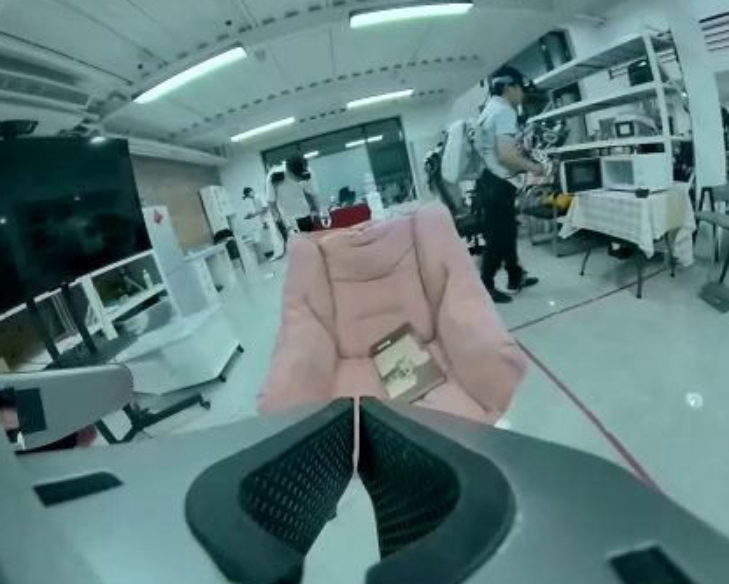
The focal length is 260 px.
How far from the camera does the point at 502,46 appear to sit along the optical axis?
2.885 metres

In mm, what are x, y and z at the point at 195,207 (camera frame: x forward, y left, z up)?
(4186, 3097, 1497)

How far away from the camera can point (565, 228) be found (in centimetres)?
172.9

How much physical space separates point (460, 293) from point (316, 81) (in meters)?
4.359

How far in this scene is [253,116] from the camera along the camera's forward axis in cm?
362.8

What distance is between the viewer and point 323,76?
3.288m

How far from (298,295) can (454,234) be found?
569mm

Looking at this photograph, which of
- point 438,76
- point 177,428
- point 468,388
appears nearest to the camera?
point 468,388

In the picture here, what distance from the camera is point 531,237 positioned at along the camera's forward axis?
2.666 m

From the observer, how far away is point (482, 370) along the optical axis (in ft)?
1.793

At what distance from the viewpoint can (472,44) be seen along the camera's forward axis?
290.4cm

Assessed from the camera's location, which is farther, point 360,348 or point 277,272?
point 277,272

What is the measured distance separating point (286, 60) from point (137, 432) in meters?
3.994

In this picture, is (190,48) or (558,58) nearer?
(190,48)

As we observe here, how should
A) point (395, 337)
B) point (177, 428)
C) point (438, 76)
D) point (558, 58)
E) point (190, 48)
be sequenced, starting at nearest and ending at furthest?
point (395, 337) < point (177, 428) < point (190, 48) < point (558, 58) < point (438, 76)

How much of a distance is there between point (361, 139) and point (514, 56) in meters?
3.195

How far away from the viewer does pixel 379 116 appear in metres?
4.340

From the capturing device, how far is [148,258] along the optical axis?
239.8cm

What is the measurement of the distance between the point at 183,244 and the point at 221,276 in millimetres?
821

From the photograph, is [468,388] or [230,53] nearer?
[468,388]

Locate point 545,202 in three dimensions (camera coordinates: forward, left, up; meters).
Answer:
(2.315, -1.859, 0.878)

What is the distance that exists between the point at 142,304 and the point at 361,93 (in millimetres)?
4471

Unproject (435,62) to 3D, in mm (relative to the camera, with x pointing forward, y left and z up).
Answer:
(3488, -1241, 3862)
